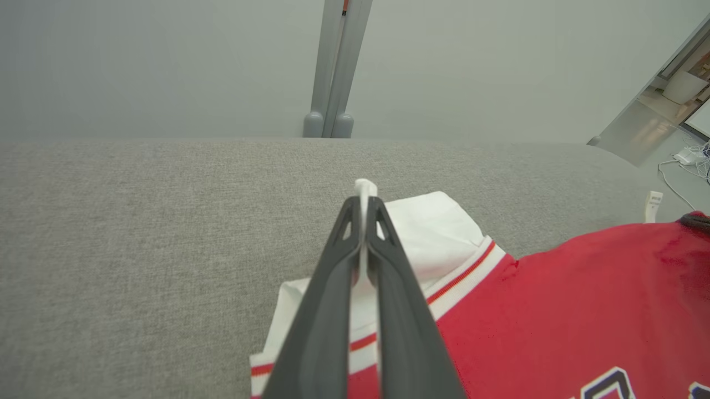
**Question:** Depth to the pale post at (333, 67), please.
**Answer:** 50.6cm, roughly.

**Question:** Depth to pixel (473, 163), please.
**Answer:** 31.2cm, roughly.

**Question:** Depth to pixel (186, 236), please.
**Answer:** 15.9cm, roughly.

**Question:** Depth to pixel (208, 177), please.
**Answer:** 20.2cm, roughly.

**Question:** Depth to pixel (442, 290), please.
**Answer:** 16.6cm, roughly.

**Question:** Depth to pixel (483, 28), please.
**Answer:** 53.5cm, roughly.

